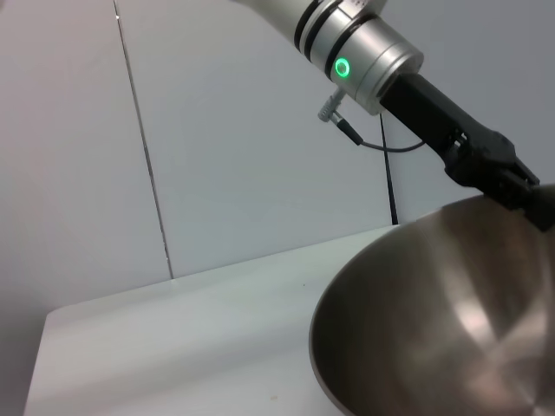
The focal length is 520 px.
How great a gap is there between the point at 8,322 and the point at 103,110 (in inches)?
13.10

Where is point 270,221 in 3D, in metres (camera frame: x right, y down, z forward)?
(-0.022, 0.021, 0.879)

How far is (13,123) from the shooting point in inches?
28.44

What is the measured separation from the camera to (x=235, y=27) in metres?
0.811

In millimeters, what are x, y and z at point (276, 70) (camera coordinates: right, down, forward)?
(-12, -223, 844)

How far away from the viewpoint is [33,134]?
0.733 metres

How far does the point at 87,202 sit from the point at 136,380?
35.8 cm

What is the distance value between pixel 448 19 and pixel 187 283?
21.31 inches

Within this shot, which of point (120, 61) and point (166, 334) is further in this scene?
point (120, 61)

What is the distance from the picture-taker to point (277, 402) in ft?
1.366

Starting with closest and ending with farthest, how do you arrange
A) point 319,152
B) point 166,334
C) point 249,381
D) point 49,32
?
point 249,381
point 166,334
point 49,32
point 319,152

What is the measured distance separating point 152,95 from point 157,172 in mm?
114

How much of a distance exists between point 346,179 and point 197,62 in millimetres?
319

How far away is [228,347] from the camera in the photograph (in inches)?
21.18

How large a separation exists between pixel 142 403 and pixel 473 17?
0.628 metres

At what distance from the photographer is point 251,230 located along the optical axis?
870 millimetres

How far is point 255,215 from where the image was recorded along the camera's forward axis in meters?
0.868

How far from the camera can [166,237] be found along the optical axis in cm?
82.0

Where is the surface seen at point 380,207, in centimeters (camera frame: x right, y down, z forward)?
(17.6, -0.3, 95.3)

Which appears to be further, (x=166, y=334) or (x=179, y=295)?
(x=179, y=295)

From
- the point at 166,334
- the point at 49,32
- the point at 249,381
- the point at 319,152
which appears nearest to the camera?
the point at 249,381

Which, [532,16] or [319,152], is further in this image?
[319,152]

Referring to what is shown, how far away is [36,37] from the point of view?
0.719m
